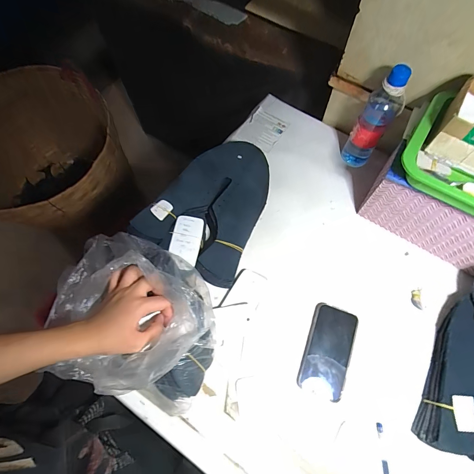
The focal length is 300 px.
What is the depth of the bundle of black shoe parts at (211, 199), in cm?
60.5
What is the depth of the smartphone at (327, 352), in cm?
51.8
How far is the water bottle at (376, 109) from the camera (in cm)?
56.7
